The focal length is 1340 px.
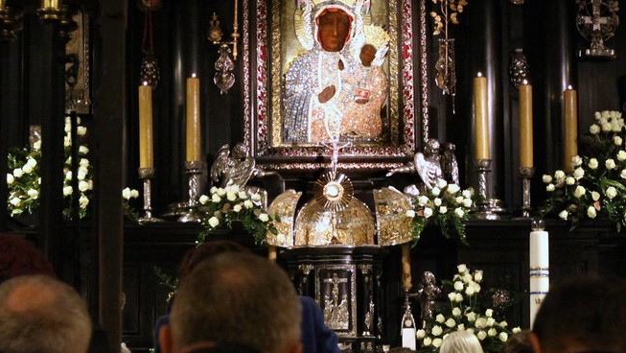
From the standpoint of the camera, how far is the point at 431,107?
1170 centimetres

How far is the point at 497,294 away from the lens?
1063 centimetres

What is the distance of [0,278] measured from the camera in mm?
3831

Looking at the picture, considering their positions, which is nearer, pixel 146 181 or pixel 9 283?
pixel 9 283

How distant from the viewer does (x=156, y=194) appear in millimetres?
11764

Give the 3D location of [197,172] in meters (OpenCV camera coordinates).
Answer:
(-0.98, -0.04, 11.46)

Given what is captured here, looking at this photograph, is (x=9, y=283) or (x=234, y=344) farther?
(x=9, y=283)

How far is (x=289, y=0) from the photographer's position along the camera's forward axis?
39.2 feet

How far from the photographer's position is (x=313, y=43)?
1184 cm

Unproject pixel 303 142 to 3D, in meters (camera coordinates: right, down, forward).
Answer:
(-0.08, -0.29, 11.60)

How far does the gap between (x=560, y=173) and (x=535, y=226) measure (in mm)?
581

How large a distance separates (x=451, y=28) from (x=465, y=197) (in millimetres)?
1983

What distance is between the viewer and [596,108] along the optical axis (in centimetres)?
1166

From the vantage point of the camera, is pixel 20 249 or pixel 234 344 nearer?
pixel 234 344

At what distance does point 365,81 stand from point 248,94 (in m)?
1.03

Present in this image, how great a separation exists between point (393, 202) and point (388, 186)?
0.37m

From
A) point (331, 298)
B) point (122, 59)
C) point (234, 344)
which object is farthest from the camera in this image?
point (331, 298)

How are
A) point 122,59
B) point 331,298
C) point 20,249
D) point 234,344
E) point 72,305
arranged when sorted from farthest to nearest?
point 331,298 → point 122,59 → point 20,249 → point 72,305 → point 234,344

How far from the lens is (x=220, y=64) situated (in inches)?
465

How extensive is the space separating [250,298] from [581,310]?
0.68 m

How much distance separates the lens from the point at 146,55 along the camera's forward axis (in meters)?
11.8

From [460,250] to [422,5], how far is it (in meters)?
2.28

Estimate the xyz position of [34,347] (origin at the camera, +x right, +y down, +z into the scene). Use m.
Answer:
(-0.62, 0.38, 2.99)
